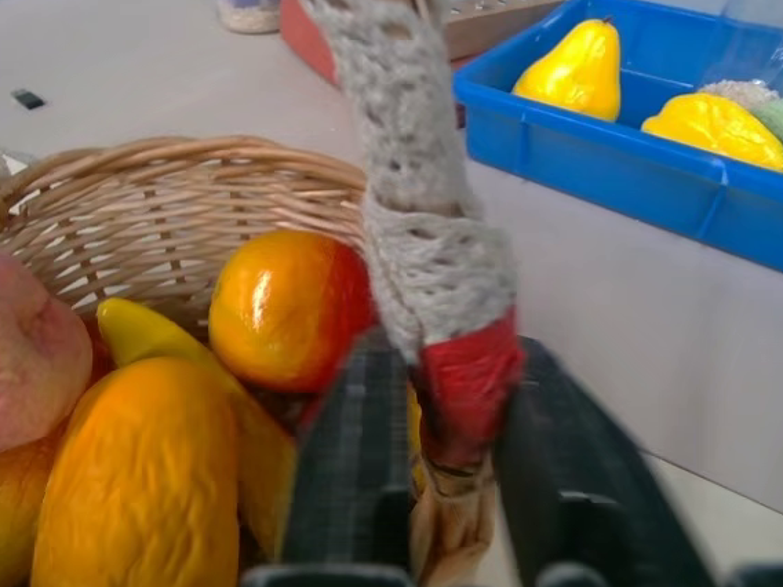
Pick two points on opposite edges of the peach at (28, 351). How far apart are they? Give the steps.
Actual size ≈ 5.0 cm
Edges: (28, 272), (28, 441)
Apparent size = 441 − 272 = 169 px
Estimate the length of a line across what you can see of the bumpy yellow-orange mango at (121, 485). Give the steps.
Actual size ≈ 4.7 cm
Edges: (48, 485), (236, 485)
Apparent size = 236 − 48 = 188 px
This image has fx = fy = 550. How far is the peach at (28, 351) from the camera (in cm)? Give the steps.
Distance from the camera = focal length × actual size / apparent size = 550 × 5.0 / 169 = 16.3 cm
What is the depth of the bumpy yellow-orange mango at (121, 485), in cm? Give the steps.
Distance from the camera = focal length × actual size / apparent size = 550 × 4.7 / 188 = 13.8 cm
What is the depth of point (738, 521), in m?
0.211
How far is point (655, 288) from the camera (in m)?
0.298
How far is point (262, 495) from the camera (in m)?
0.164
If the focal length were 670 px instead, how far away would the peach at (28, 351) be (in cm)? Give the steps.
Distance from the camera = focal length × actual size / apparent size = 670 × 5.0 / 169 = 19.8 cm
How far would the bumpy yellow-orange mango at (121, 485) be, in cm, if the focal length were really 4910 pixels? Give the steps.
Distance from the camera = focal length × actual size / apparent size = 4910 × 4.7 / 188 = 122.8 cm
